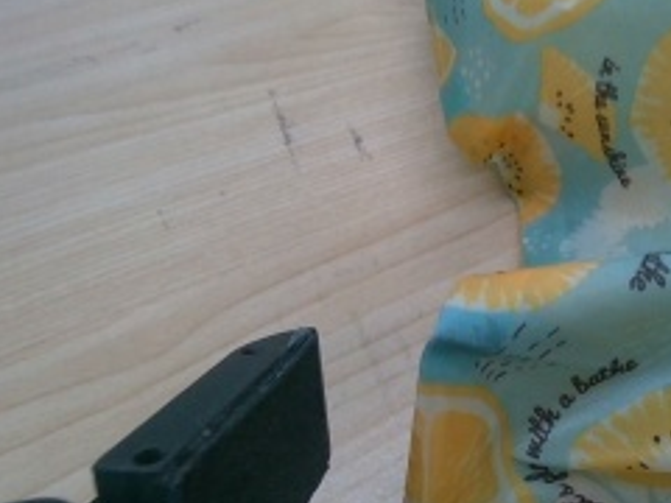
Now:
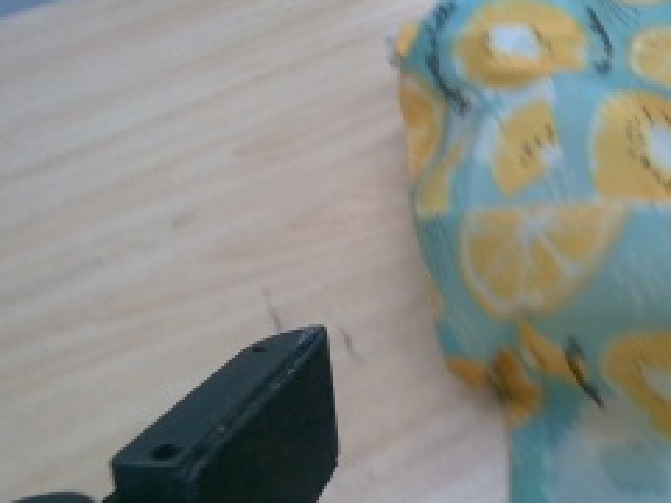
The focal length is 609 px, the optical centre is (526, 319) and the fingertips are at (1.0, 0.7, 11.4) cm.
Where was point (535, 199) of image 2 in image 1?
out of view
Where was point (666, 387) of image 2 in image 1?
out of view
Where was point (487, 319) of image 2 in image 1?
[511, 57]
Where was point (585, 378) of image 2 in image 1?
[612, 136]
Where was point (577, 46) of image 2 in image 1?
out of view
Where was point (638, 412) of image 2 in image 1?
[668, 179]
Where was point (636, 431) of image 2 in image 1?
[663, 207]
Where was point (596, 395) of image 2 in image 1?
[622, 168]
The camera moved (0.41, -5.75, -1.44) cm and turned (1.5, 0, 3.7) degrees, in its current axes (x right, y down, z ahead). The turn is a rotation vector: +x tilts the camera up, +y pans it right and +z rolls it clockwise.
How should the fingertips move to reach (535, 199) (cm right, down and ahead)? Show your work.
In image 1: out of view, so can't triangulate
Depth: about 17.1 cm
Right of the camera = (x - centre x) * depth / focal length = (535 - 526) * 17.1 / 609 = 0.3 cm
Down from the camera = (y - centre y) * depth / focal length = (199 - 319) * 17.1 / 609 = -3.4 cm
From the fingertips = (right, down, depth) - fingertips = (0.3, -3.4, 17.1) - (1.0, 0.7, 11.4) = (-0.7, -4.1, 5.7) cm
Between the fingers? no
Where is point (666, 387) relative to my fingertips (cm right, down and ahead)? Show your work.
In image 1: out of view, so can't triangulate
Depth: about 16.1 cm
Right of the camera = (x - centre x) * depth / focal length = (666 - 526) * 16.1 / 609 = 3.7 cm
Down from the camera = (y - centre y) * depth / focal length = (387 - 319) * 16.1 / 609 = 1.8 cm
From the fingertips = (right, down, depth) - fingertips = (3.7, 1.8, 16.1) - (1.0, 0.7, 11.4) = (2.7, 1.1, 4.7) cm
Between the fingers? no
